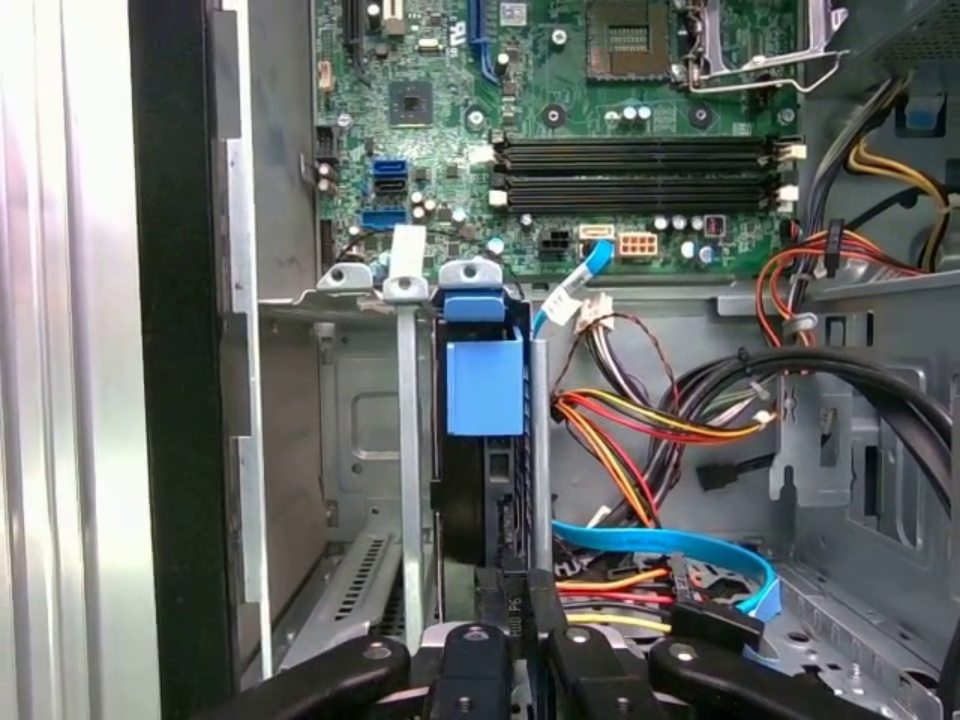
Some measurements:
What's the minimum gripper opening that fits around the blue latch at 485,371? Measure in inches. 0.8in
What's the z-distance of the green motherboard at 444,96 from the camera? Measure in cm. 29.9cm
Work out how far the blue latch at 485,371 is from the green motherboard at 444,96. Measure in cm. 19.4cm
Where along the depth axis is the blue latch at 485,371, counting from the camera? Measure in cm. 16.5cm
